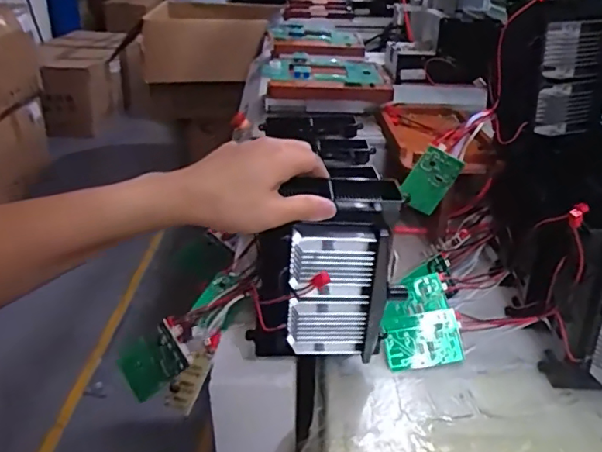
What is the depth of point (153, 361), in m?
0.582
